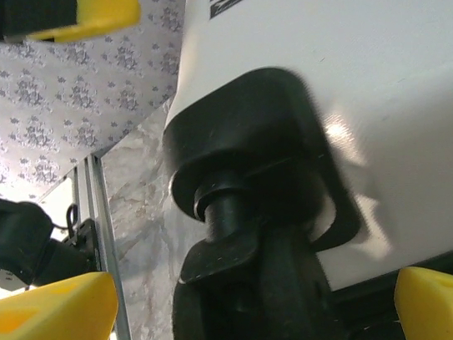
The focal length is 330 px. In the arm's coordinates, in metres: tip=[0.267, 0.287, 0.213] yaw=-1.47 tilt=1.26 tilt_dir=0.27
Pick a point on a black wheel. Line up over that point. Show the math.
Black wheel: at (251, 296)
Going straight down, the gripper lands at: (261, 290)
Error right in the picture ~ -0.006 m
Error up in the picture ~ 0.001 m
Picture right, in the arm's axes = (cos(yaw), sin(yaw)) = (cos(-1.47), sin(-1.47)) = (0.101, -0.995)
Picture up, in the arm's axes = (-sin(yaw), cos(yaw)) = (0.995, 0.101)
Move = error right * picture right + error up * picture up = -0.006 * (0.101, -0.995) + 0.001 * (0.995, 0.101) = (0.000, 0.006) m
Goal = tip + move = (0.267, 0.287) + (0.000, 0.006) = (0.267, 0.293) m
Length of the move = sqrt(0.000**2 + 0.006**2) = 0.006 m
Lined up already (within 0.02 m)? 0.006 < 0.02, so yes
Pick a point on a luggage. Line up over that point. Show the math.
Luggage: at (385, 70)
Going straight down, the gripper lands at: (261, 290)
Error right in the picture ~ 0.055 m
Error up in the picture ~ 0.046 m
Picture right, in the arm's axes = (cos(yaw), sin(yaw)) = (cos(-1.47), sin(-1.47)) = (0.101, -0.995)
Picture up, in the arm's axes = (-sin(yaw), cos(yaw)) = (0.995, 0.101)
Move = error right * picture right + error up * picture up = 0.055 * (0.101, -0.995) + 0.046 * (0.995, 0.101) = (0.051, -0.050) m
Goal = tip + move = (0.267, 0.287) + (0.051, -0.050) = (0.318, 0.237) m
Length of the move = sqrt(0.051**2 + (-0.050)**2) = 0.071 m
Lined up already (within 0.02 m)? 0.071 >= 0.02, so no
